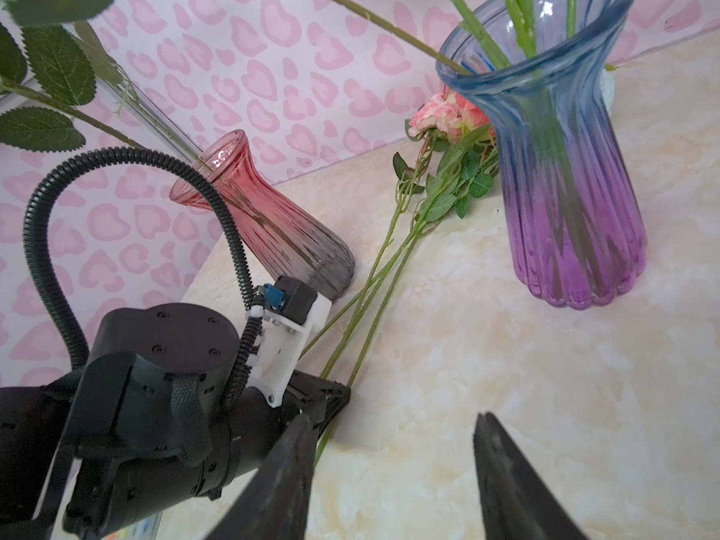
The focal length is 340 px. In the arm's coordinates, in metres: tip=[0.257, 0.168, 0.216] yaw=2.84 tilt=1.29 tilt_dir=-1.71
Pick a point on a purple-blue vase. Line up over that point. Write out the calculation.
Purple-blue vase: pixel (575, 224)
Where the gripper would land: (544, 526)
Offset right in the picture: about 0.087 m
Offset up in the picture: about 0.141 m
Picture right, in the arm's axes = (cos(yaw), sin(yaw)) = (cos(2.84), sin(2.84)) = (-0.955, 0.297)
Picture up, in the arm's axes = (-sin(yaw), cos(yaw)) = (-0.297, -0.955)
Move = offset right * picture right + offset up * picture up = 0.087 * (-0.955, 0.297) + 0.141 * (-0.297, -0.955) = (-0.125, -0.109) m
Goal = tip + move = (0.257, 0.168) + (-0.125, -0.109) = (0.132, 0.059) m
Length of the move = sqrt((-0.125)^2 + (-0.109)^2) = 0.166 m
Lined up before moving (within 0.02 m)? 0.166 >= 0.02, so no
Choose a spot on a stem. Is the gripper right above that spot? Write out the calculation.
Stem: pixel (442, 58)
Where the gripper would land: (544, 526)
Offset right in the picture: about 0.046 m (as if seen from straight overhead; perspective puts the point's pixel left of the landing spot)
Offset up in the picture: about 0.176 m
Picture right, in the arm's axes = (cos(yaw), sin(yaw)) = (cos(2.84), sin(2.84)) = (-0.955, 0.297)
Picture up, in the arm's axes = (-sin(yaw), cos(yaw)) = (-0.297, -0.955)
Move = offset right * picture right + offset up * picture up = 0.046 * (-0.955, 0.297) + 0.176 * (-0.297, -0.955) = (-0.096, -0.154) m
Goal = tip + move = (0.257, 0.168) + (-0.096, -0.154) = (0.161, 0.014) m
Length of the move = sqrt((-0.096)^2 + (-0.154)^2) = 0.181 m
Lined up (within 0.02 m)? 0.181 >= 0.02, so no
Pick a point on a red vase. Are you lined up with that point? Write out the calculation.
Red vase: pixel (295, 247)
Where the gripper would land: (544, 526)
Offset right in the picture: about -0.188 m
Offset up in the picture: about 0.250 m
Picture right, in the arm's axes = (cos(yaw), sin(yaw)) = (cos(2.84), sin(2.84)) = (-0.955, 0.297)
Picture up, in the arm's axes = (-sin(yaw), cos(yaw)) = (-0.297, -0.955)
Move = offset right * picture right + offset up * picture up = -0.188 * (-0.955, 0.297) + 0.250 * (-0.297, -0.955) = (0.105, -0.295) m
Goal = tip + move = (0.257, 0.168) + (0.105, -0.295) = (0.362, -0.127) m
Length of the move = sqrt(0.105^2 + (-0.295)^2) = 0.313 m
Lined up (within 0.02 m)? 0.313 >= 0.02, so no
